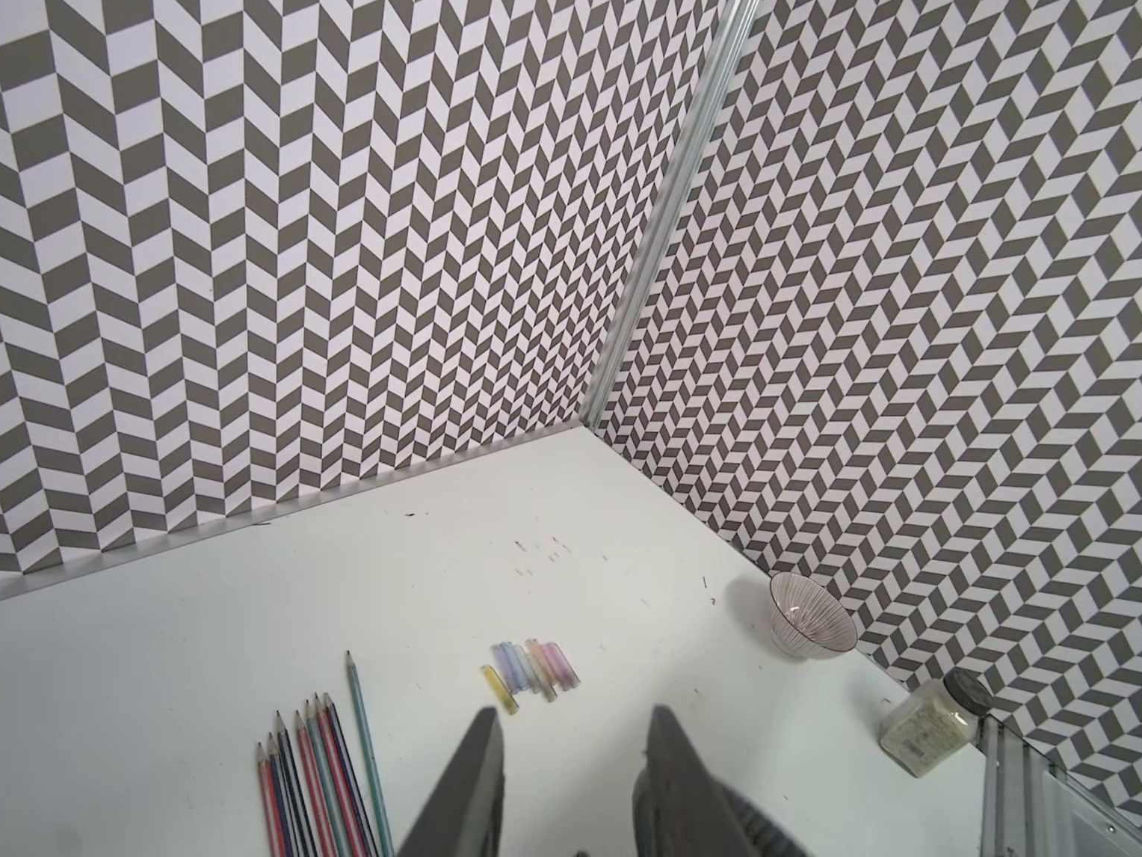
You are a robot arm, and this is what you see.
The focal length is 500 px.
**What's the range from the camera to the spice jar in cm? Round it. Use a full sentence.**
In camera coordinates, the spice jar has a depth of 53 cm.

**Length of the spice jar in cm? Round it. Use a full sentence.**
The longest side of the spice jar is approximately 12 cm.

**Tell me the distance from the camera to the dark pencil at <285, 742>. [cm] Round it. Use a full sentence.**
The dark pencil at <285, 742> sits 39 cm from the camera.

